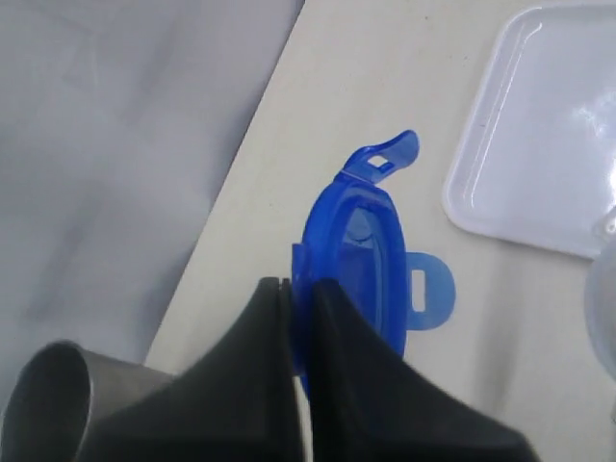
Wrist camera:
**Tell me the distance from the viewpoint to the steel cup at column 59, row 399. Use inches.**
The camera is 12.8 inches from the steel cup at column 59, row 399.

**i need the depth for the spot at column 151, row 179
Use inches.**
Depth: 17.4 inches.

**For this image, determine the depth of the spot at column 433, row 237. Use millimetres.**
Its depth is about 352 millimetres.

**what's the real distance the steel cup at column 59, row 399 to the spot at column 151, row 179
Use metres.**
Best guess: 0.198 metres.

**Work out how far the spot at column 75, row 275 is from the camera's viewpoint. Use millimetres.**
I'd say 405 millimetres.

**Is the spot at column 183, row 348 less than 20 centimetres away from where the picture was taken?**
no

